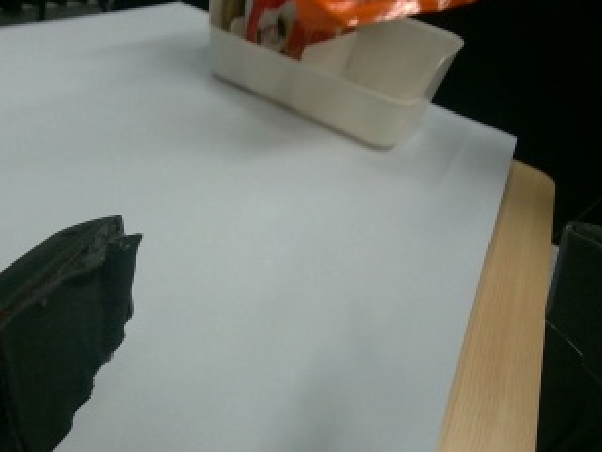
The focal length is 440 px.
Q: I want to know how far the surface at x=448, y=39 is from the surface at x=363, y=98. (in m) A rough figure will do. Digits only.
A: 0.14
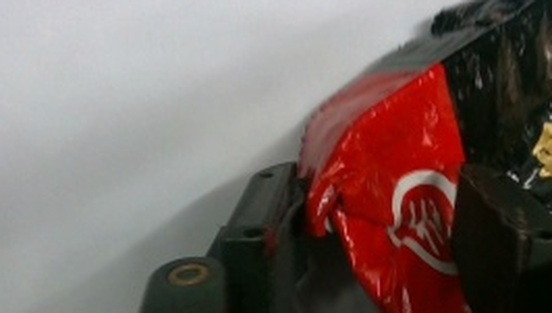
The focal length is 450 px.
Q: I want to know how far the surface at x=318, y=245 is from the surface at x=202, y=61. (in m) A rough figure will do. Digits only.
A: 0.06
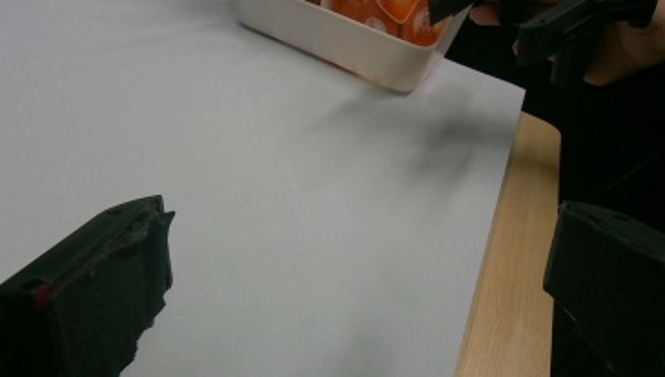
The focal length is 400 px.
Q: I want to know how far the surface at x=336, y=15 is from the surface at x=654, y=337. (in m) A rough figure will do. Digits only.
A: 0.36
